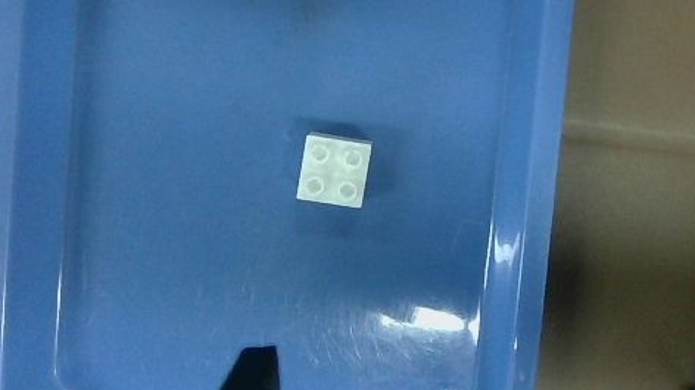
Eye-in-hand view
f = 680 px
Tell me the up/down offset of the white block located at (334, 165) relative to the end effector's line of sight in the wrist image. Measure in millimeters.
up: 10 mm
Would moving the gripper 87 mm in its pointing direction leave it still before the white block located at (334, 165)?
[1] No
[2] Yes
[2] Yes
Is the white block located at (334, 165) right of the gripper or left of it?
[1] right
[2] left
[2] left
